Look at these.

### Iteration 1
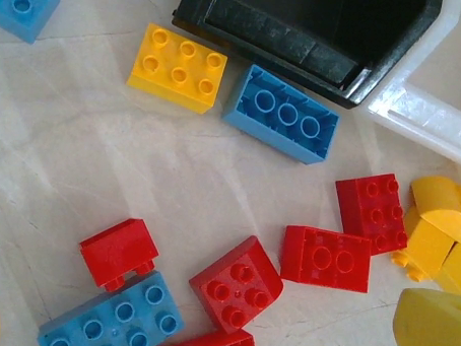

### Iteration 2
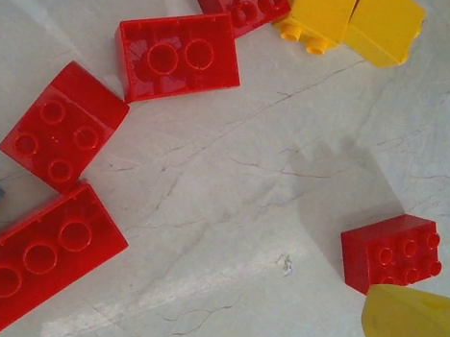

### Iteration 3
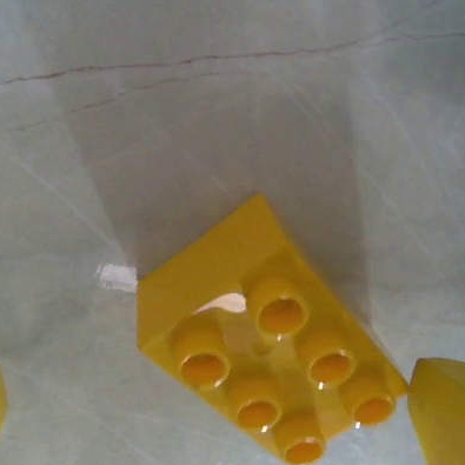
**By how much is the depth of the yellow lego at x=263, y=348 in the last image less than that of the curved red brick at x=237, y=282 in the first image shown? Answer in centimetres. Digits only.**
12.8

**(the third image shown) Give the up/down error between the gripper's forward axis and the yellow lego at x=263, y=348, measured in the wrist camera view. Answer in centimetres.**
1.2 up

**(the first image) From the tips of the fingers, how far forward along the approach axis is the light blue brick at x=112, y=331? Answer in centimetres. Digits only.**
6.5

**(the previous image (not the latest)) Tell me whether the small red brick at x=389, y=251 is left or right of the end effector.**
right

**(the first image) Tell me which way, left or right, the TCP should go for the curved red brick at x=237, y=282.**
right

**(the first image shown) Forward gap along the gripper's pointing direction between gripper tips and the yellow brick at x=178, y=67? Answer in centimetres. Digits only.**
14.5

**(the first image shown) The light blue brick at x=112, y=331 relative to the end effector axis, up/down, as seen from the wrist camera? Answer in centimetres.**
8.3 down

